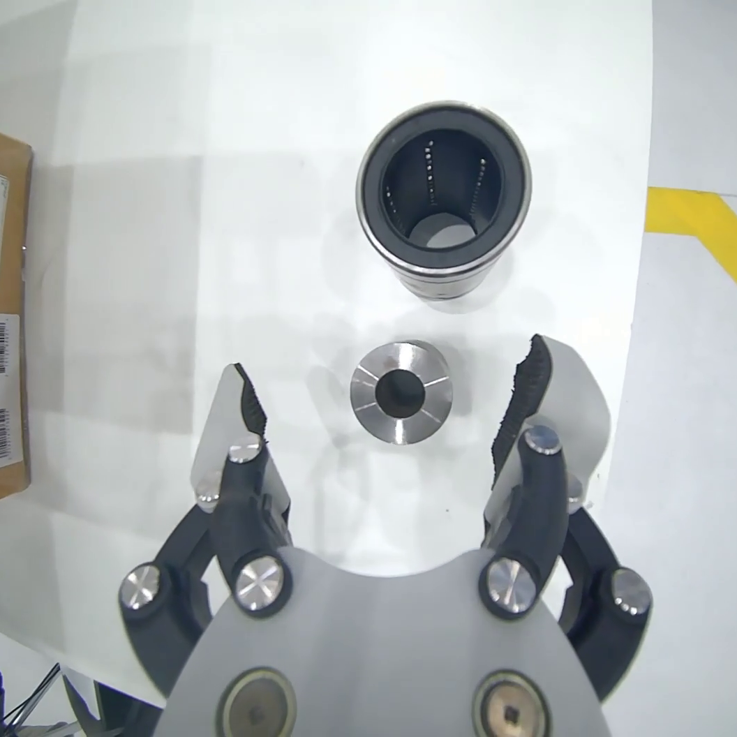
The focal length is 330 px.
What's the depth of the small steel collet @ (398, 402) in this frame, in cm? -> The depth is 12.4 centimeters.
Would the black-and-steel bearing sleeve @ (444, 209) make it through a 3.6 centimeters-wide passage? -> No
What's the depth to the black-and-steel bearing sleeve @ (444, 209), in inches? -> 6.2 inches, roughly.
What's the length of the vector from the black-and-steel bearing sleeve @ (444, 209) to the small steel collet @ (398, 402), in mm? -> I'd say 95 millimeters.
